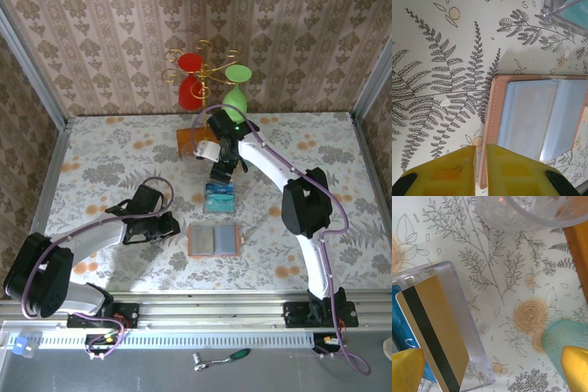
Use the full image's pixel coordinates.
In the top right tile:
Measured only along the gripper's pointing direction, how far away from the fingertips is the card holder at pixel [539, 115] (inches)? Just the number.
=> 2.8
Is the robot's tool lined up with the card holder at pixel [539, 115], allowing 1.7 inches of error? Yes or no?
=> No.
